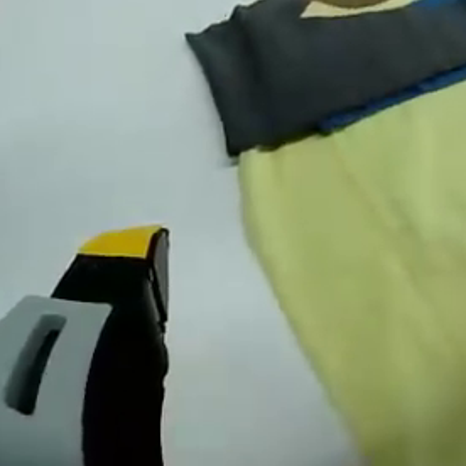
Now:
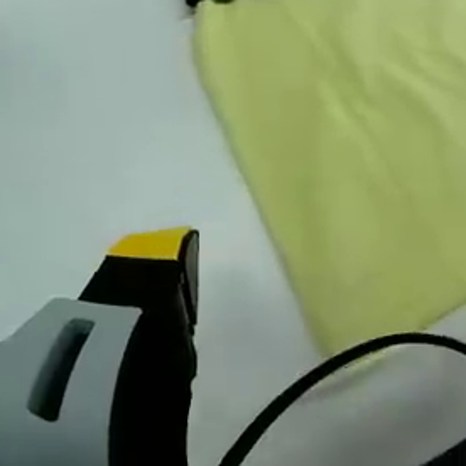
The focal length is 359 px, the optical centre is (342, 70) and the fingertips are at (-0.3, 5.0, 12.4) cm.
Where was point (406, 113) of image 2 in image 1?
out of view
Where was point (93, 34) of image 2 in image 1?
[126, 175]
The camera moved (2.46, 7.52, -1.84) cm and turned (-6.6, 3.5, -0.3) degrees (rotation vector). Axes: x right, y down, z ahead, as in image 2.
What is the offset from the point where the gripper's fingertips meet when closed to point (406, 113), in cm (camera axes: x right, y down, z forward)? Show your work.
Match in image 1: out of view, so can't triangulate
Estimated depth ≈ 20.9 cm
Right of the camera = (x - centre x) · depth / focal length = (406 - 342) · 20.9 / 359 = 3.7 cm
Down from the camera = (y - centre y) · depth / focal length = (113 - 70) · 20.9 / 359 = 2.5 cm
Offset = (right, down, depth) - fingertips = (3.7, 2.5, 20.9) - (-0.3, 5.0, 12.4) = (4.0, -2.5, 8.5) cm
Would closing now pinch that exact spot? no
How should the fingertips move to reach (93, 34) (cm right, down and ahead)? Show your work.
Match in image 1: (126, 175)
Lens distortion: too large to triangulate
Estimated depth ≈ 21.9 cm
Right of the camera ≈ -18.5 cm
Down from the camera ≈ -2.7 cm
Offset = (right, down, depth) - fingertips = (-18.5, -2.7, 21.9) - (-0.3, 5.0, 12.4) = (-18.2, -7.7, 9.5) cm
Would closing now pinch that exact spot? no
